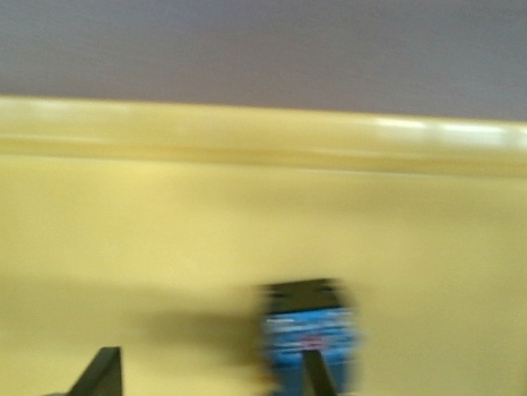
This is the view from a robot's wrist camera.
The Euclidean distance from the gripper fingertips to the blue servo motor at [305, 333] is 37 millimetres.
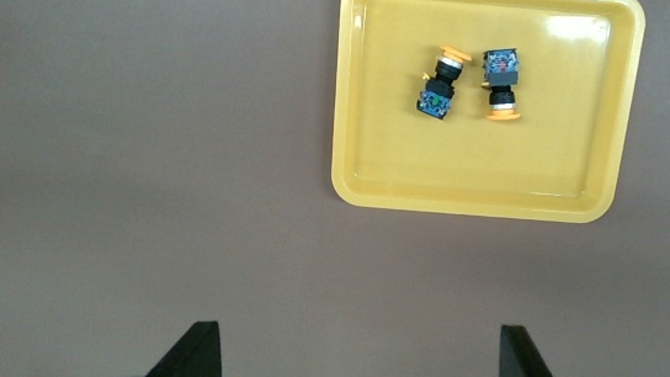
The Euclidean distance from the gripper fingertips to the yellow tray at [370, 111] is 419 millimetres.
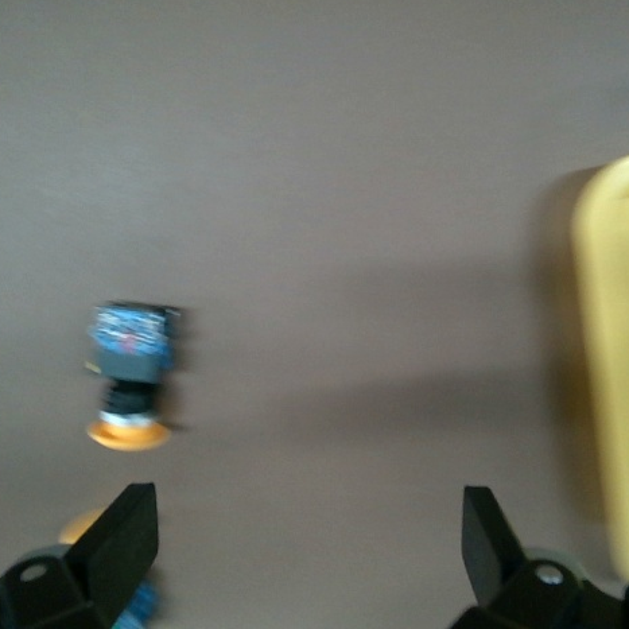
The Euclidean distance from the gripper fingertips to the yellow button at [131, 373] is 163 millimetres.
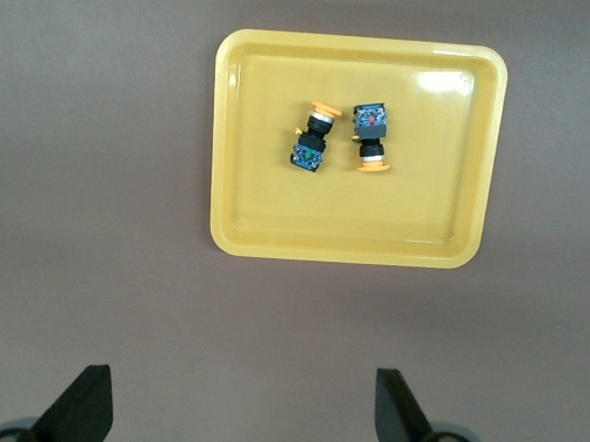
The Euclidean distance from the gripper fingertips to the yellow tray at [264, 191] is 412 millimetres.
